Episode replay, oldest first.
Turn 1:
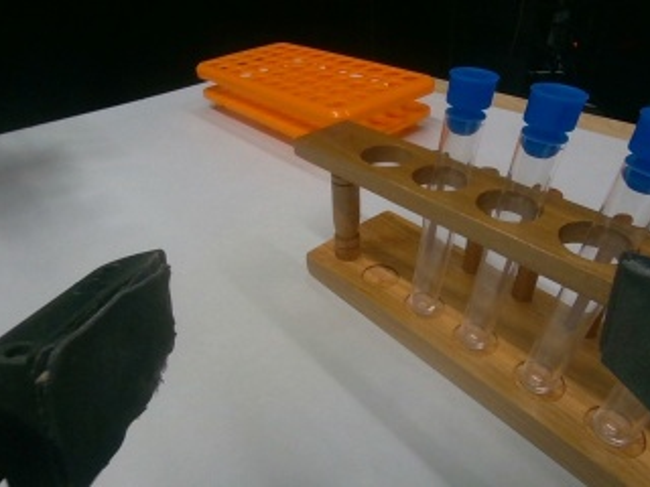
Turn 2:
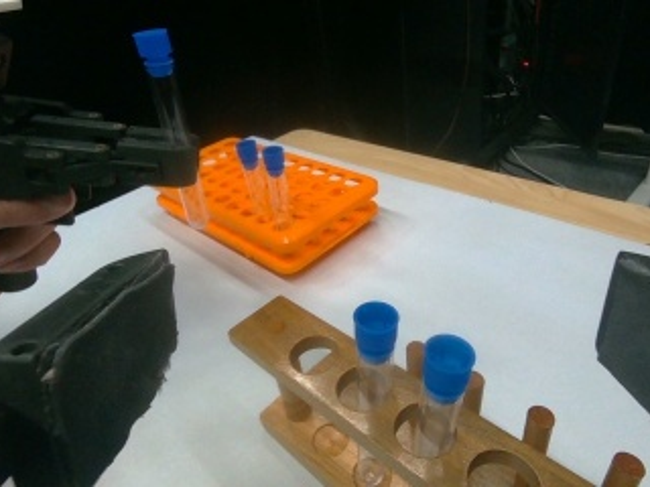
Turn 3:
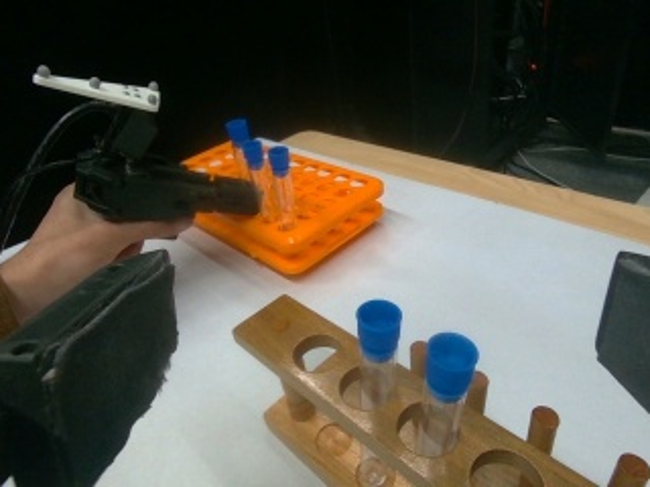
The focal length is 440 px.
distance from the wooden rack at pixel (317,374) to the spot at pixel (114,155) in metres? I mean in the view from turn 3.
About 0.229 meters, straight-line.
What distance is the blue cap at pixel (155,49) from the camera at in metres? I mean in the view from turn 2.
I'd say 0.216 meters.
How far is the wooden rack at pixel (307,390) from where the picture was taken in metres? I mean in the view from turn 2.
Roughly 0.185 meters.
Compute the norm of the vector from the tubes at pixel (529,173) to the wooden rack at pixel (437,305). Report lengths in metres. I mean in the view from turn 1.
Roughly 0.089 meters in a straight line.
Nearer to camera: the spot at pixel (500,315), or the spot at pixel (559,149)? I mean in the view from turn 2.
The spot at pixel (500,315), it seems.
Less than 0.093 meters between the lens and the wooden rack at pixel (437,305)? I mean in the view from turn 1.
No.
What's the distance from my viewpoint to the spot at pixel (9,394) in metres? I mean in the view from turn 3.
The spot at pixel (9,394) sits about 0.057 meters away.
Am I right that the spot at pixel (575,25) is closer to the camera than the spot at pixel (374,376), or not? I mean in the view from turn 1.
No.
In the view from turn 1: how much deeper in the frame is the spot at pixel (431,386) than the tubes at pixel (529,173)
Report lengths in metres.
Roughly 0.056 meters.
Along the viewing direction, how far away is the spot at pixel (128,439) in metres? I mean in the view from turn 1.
Depth: 0.187 meters.
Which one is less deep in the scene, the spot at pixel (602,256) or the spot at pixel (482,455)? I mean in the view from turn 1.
The spot at pixel (602,256) is closer.
